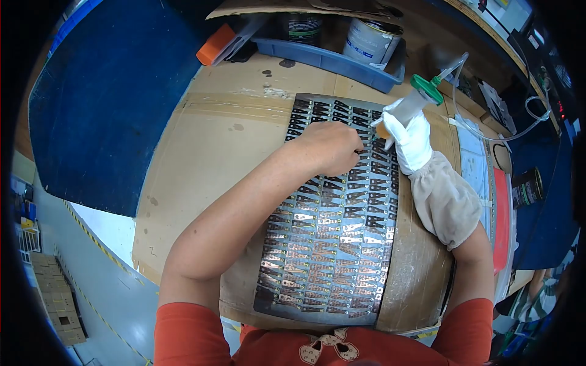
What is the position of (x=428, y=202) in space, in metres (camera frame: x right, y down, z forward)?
(0.199, 0.035, 0.237)

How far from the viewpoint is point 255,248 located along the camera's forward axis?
28.8 centimetres

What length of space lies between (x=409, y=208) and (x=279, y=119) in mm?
280

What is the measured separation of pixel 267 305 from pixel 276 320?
0.151 feet

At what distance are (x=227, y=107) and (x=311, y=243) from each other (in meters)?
0.312

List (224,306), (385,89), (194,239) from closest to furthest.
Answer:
(194,239)
(224,306)
(385,89)

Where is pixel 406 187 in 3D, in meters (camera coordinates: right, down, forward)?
(0.177, 0.013, 0.274)

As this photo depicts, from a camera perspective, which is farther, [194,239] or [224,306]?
[224,306]

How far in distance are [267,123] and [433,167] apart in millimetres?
296

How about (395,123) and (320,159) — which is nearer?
(320,159)

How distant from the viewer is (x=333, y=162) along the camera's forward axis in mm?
200

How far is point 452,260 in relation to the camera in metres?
0.229

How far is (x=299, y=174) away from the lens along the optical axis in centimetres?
18.3

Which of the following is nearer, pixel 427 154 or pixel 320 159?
pixel 320 159

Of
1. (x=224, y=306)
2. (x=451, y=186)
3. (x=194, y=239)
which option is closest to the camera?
(x=194, y=239)

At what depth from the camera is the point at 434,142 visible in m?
0.290

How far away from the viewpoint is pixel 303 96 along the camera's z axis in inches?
13.44

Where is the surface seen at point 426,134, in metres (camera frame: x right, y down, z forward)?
(0.181, -0.064, 0.218)

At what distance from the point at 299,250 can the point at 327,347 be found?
0.541 feet

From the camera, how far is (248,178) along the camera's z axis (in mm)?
187

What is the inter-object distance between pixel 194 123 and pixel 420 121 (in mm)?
412

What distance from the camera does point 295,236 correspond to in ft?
0.884

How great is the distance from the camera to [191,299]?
5.51 inches
